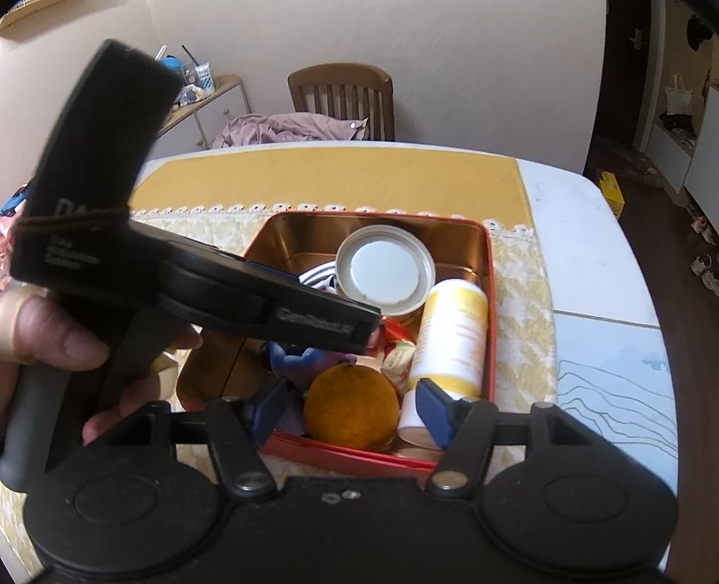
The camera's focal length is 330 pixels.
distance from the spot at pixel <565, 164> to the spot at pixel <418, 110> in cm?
57.8 centimeters.
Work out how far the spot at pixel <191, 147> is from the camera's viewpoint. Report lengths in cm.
87.1 centimeters.
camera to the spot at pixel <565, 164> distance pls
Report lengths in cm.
96.2 centimeters.
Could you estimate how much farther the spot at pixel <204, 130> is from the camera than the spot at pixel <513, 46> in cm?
20.5 centimeters.
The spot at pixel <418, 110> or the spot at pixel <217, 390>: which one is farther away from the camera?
The spot at pixel <418, 110>.
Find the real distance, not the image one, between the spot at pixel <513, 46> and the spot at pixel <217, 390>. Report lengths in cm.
115.6 centimeters.
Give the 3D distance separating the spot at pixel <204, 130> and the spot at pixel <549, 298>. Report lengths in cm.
108.9 centimeters.
